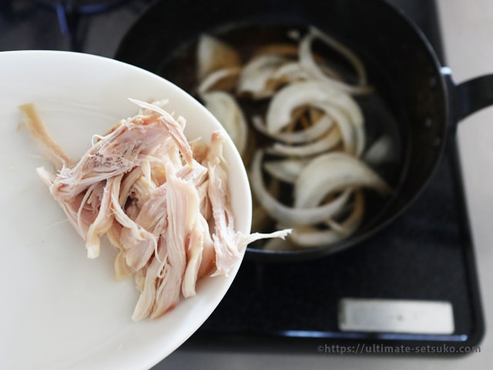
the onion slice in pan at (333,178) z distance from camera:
46.0 cm
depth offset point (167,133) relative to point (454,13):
-21.0 cm
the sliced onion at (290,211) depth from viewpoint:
44.9 cm
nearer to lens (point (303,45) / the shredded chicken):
The shredded chicken
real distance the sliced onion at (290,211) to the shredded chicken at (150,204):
14.9 cm
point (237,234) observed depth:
32.0 cm
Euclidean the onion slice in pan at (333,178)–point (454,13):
18.4 cm
